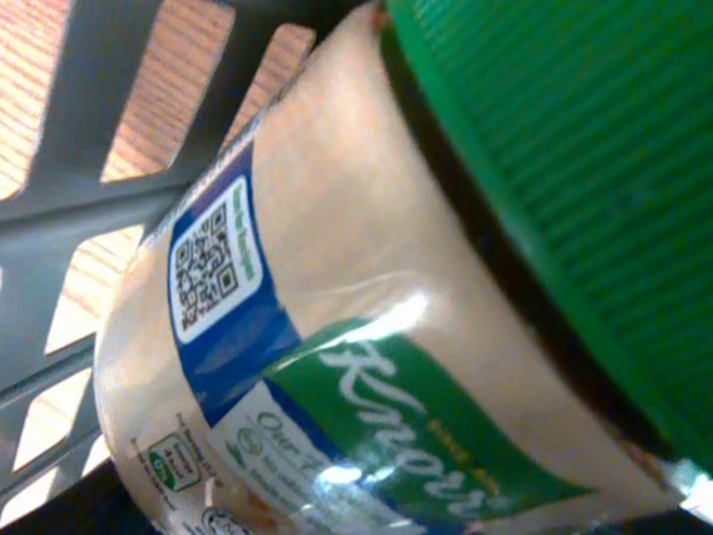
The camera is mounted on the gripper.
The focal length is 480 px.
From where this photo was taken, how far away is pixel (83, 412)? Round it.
approximately 0.11 m
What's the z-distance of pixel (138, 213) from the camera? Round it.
approximately 0.07 m
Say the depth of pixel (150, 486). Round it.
approximately 0.06 m
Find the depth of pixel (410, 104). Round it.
approximately 0.05 m
